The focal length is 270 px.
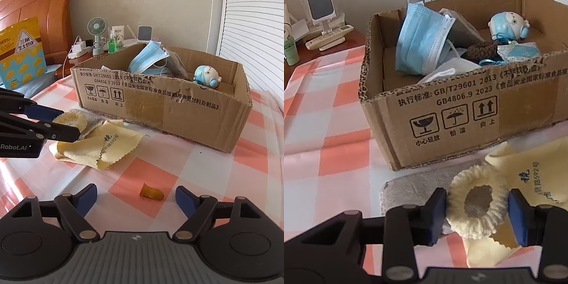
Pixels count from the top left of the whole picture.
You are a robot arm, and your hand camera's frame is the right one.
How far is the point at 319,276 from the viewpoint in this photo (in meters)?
0.060

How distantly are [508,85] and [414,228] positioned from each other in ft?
0.442

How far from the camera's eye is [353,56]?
420 millimetres

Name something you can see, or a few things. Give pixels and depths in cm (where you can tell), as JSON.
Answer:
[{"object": "cream fuzzy ring", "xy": [477, 205]}, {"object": "small blue plush toy", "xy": [508, 25], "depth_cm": 31.1}, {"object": "cardboard box", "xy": [503, 105], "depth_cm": 20.3}, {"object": "grey cloth", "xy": [409, 191], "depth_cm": 19.5}, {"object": "blue face mask", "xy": [420, 37], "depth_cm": 29.4}]

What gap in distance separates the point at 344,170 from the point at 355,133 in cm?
5.0

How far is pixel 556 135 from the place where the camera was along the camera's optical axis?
228 millimetres

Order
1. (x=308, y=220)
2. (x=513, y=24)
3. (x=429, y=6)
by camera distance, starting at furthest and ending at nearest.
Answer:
(x=429, y=6) → (x=513, y=24) → (x=308, y=220)

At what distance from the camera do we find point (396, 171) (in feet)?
0.767

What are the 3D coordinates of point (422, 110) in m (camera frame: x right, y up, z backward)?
(-0.003, 0.022, -0.191)

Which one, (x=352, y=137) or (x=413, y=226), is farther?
(x=352, y=137)

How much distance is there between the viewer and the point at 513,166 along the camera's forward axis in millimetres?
194

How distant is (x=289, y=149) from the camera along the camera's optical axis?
27.8cm

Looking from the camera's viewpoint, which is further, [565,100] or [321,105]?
[321,105]

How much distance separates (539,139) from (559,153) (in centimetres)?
4.0

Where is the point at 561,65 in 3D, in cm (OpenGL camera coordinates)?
(10.6, 6.1, -18.6)

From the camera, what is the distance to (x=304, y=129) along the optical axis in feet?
0.987

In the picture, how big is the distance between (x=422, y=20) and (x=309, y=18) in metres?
0.615

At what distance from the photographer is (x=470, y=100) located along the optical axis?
7.60 inches
